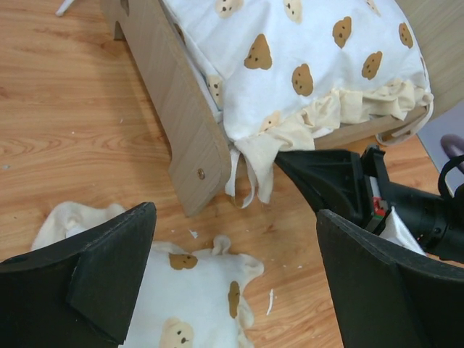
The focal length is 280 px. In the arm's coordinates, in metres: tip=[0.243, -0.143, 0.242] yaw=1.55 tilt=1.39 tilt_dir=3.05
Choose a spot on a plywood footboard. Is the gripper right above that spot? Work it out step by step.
Plywood footboard: pixel (200, 163)
Spot straight below the gripper: (172, 268)
Error right in the image ≈ 0.008 m
Error up in the image ≈ 0.102 m
Image right, in the arm's axes = (cos(yaw), sin(yaw)) = (cos(1.55), sin(1.55)) = (0.021, 1.000)
Image up, in the arm's axes = (-sin(yaw), cos(yaw)) = (-1.000, 0.021)
Move = error right * image right + error up * image up = 0.008 * (0.021, 1.000) + 0.102 * (-1.000, 0.021) = (-0.102, 0.010) m
Target = tip + move = (0.243, -0.143) + (-0.102, 0.010) = (0.141, -0.133) m
Distance to move = sqrt((-0.102)^2 + 0.010^2) = 0.102 m
Lined up (within 0.02 m)? 0.102 >= 0.02, so no
